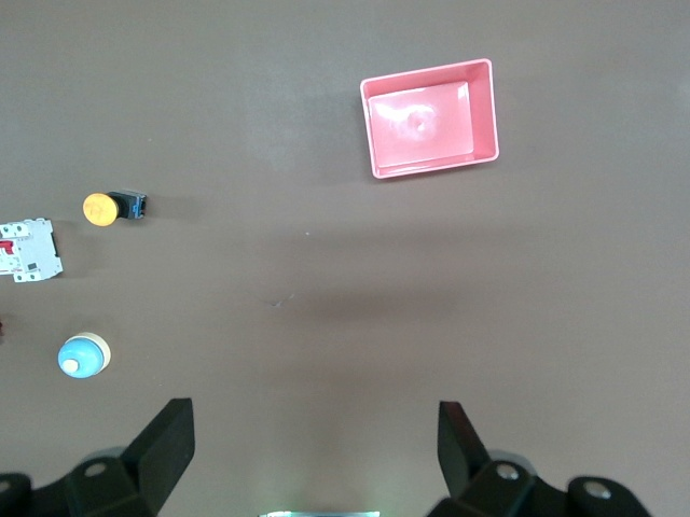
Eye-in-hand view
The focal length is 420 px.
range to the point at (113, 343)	23.9 inches
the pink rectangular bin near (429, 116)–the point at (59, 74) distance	18.6 inches
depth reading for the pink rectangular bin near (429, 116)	20.8 inches
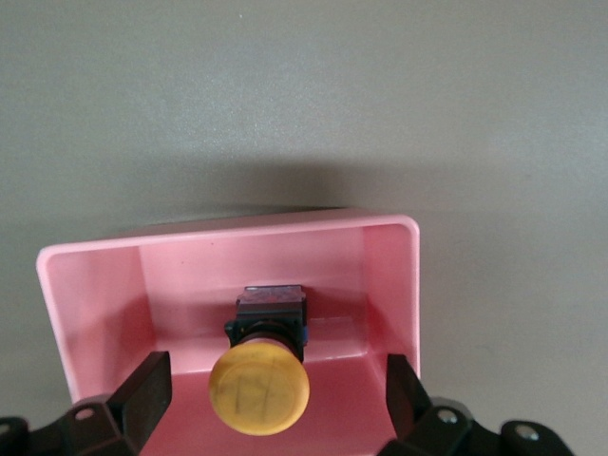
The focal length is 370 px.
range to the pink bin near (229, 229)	5.7 inches
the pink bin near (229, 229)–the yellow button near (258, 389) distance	2.4 inches
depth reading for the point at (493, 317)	9.0 inches
